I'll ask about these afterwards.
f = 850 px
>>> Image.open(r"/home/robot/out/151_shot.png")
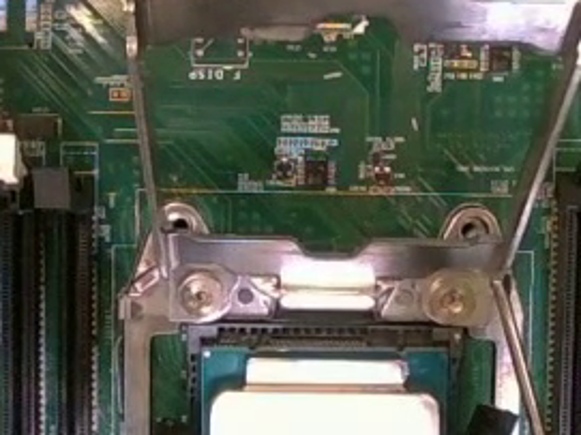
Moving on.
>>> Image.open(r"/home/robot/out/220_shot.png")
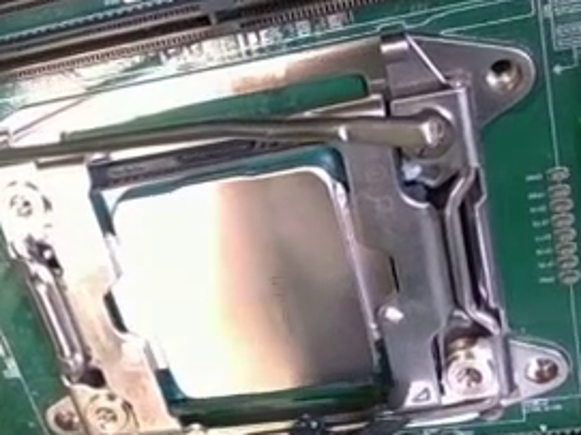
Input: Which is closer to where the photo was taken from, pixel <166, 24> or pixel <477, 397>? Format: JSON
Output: {"estimate": "pixel <166, 24>"}
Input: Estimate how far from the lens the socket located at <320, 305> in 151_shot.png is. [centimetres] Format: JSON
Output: {"estimate_cm": 15.6}
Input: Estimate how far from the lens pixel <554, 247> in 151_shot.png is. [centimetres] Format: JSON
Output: {"estimate_cm": 16.2}
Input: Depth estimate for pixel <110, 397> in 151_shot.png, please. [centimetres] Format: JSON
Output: {"estimate_cm": 16.1}
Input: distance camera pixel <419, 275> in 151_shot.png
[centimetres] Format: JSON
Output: {"estimate_cm": 15.6}
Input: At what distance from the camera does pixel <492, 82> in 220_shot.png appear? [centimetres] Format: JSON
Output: {"estimate_cm": 13.1}
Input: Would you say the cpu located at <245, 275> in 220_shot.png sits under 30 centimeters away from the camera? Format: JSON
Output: {"estimate": true}
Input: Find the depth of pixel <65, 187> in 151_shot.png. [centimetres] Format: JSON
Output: {"estimate_cm": 13.9}
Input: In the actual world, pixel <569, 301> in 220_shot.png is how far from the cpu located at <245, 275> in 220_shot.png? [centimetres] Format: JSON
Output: {"estimate_cm": 5.6}
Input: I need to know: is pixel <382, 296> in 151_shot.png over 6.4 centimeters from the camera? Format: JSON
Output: {"estimate": true}
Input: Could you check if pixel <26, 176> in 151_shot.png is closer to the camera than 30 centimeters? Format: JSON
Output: {"estimate": true}
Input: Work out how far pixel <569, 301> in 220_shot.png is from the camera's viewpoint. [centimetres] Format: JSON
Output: {"estimate_cm": 14.8}
